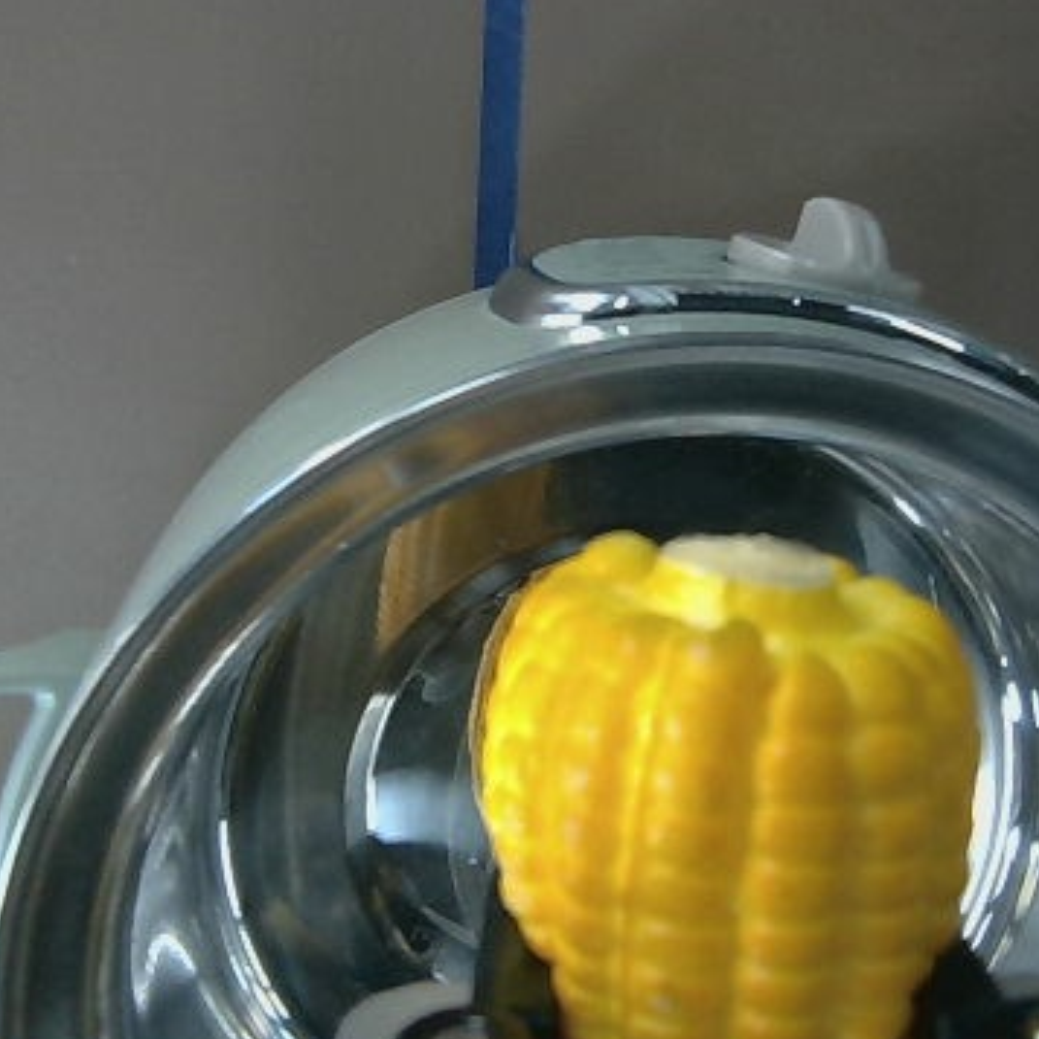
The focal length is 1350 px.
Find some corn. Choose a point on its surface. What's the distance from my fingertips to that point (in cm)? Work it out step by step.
Where the fingertips would meet: pixel (699, 918), depth ≈ 16.0 cm
Corn: pixel (726, 723), depth ≈ 11.4 cm
Forward = object depth - fingertip depth = 11.4 - 16.0 = -4.6 cm
Right of the fingertips ≈ -0.1 cm
Down from the fingertips ≈ -3.3 cm
Total distance = sqrt(forward^2 + right^2 + down^2) = sqrt((-4.6)^2 + (-0.1)^2 + (-3.3)^2) = 5.7 cm
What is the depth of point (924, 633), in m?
0.124
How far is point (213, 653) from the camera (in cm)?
20.7
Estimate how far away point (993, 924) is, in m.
0.300
